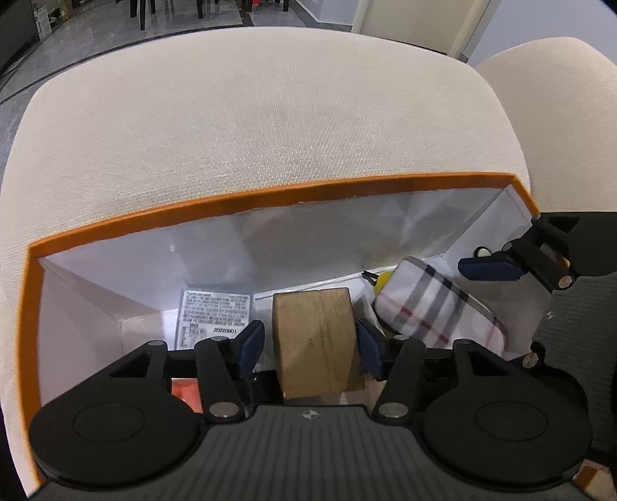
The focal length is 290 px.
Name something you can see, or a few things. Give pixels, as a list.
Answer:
- orange-rimmed white box (247, 200)
- printed label sheet (214, 308)
- brown cardboard box (316, 339)
- cream cushioned seat (251, 116)

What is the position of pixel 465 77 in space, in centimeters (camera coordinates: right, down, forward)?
(19.8, -23.8, 28.0)

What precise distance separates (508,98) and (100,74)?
1.613ft

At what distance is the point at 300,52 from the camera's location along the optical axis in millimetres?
216

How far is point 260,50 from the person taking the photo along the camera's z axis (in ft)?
0.684

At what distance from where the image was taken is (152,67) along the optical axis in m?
0.185

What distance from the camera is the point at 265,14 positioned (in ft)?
4.371

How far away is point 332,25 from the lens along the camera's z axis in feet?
4.107

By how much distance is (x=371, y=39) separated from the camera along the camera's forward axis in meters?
0.255

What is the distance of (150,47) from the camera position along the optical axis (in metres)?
0.199

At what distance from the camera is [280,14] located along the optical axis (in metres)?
1.360

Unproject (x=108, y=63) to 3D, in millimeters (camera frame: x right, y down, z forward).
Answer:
(-210, -201, 185)
